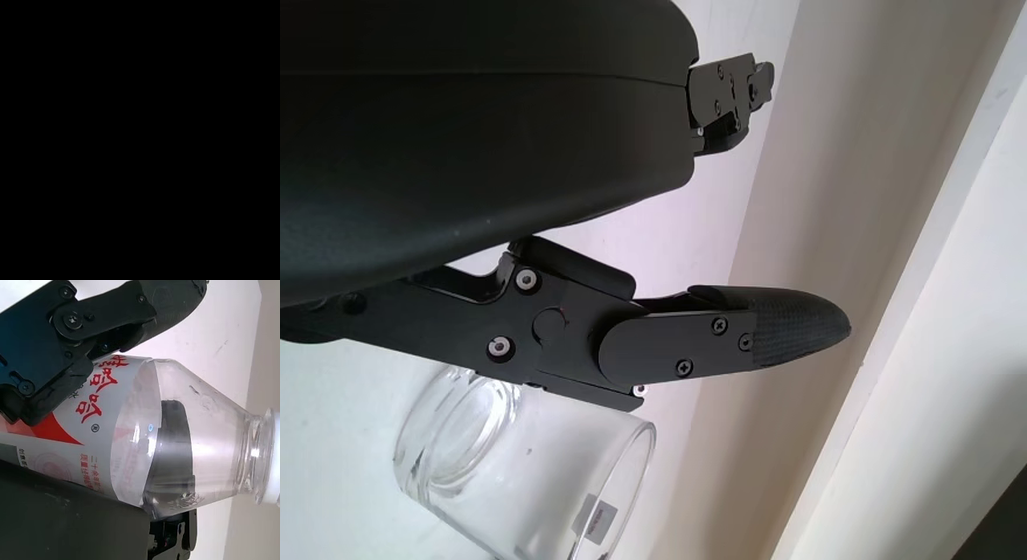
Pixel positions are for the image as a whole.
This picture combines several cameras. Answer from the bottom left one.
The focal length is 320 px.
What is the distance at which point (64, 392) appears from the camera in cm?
8.3

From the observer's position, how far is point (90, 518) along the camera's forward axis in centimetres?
7.6

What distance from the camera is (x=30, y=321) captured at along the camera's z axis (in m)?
0.08

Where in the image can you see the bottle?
(202,438)

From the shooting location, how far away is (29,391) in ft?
0.25

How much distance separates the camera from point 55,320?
0.08 m

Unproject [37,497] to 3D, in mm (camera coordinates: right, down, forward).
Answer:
(-21, 16, 63)

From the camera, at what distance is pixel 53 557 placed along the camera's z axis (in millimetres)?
66

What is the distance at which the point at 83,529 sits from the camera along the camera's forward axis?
0.07 metres

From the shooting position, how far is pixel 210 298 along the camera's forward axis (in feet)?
1.88

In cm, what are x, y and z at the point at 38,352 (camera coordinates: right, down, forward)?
(-2.5, -1.7, 7.8)
